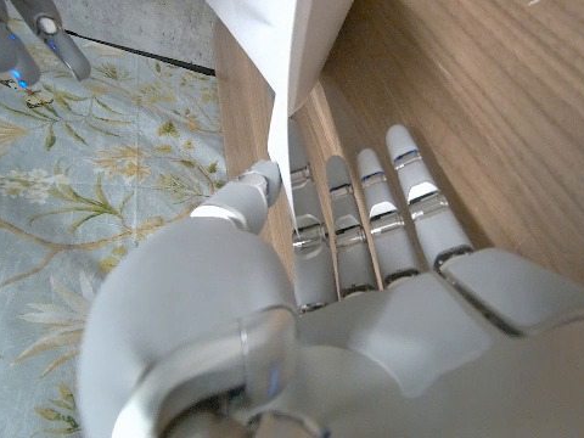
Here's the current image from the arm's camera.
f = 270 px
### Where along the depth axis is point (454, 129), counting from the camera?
approximately 6.5 inches

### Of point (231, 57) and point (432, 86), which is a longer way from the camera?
point (231, 57)

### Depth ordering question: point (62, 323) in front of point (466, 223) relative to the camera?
no

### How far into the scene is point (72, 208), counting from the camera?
approximately 19.2 inches

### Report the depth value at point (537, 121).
approximately 5.0 inches

